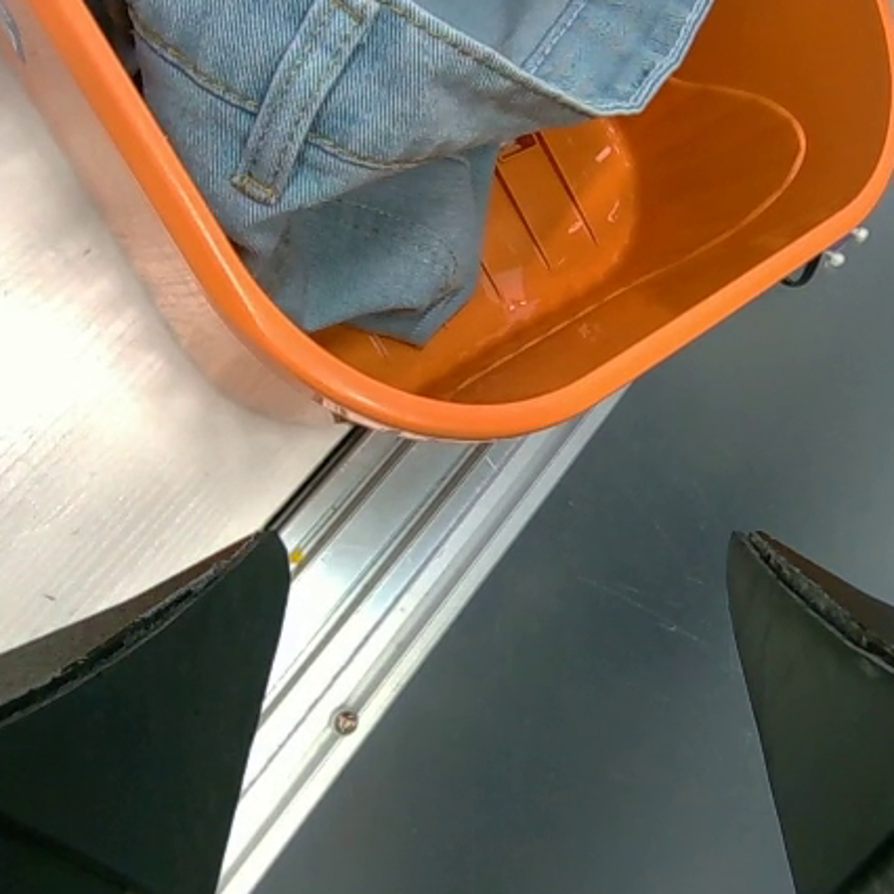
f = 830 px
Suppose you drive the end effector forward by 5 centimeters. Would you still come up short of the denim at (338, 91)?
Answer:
yes
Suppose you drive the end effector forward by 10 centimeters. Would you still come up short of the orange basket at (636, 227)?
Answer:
yes
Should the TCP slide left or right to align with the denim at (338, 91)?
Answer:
Left, judging by the image.
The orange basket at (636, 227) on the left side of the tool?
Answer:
no
